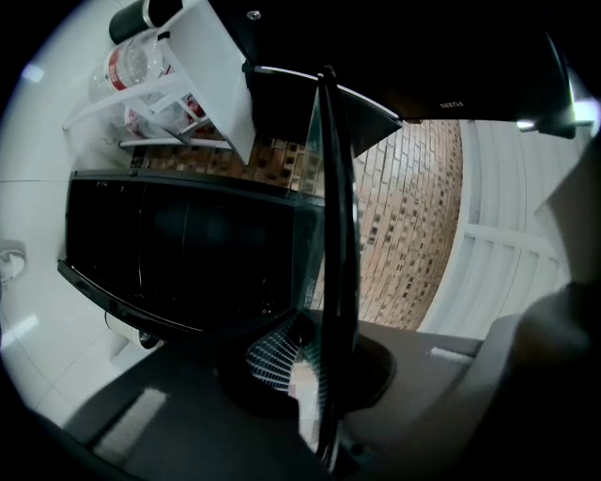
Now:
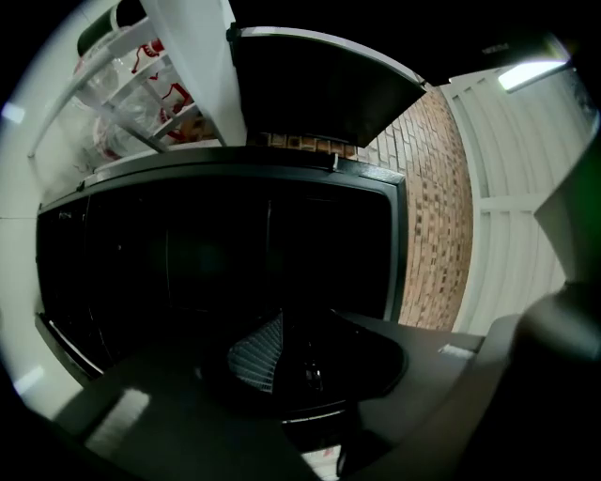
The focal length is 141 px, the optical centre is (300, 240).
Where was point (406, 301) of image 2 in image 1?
[366, 295]
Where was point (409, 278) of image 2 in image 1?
[372, 276]
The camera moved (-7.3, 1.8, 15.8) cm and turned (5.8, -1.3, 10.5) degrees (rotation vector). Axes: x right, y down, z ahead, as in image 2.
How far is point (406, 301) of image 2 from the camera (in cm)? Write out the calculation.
Same point in image 1: (366, 295)
Lens distortion: too large to triangulate
Estimated depth ≈ 65.5 cm
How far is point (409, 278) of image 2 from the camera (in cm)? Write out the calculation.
Same point in image 1: (372, 276)
Lens distortion: too large to triangulate
Estimated depth ≈ 64.4 cm
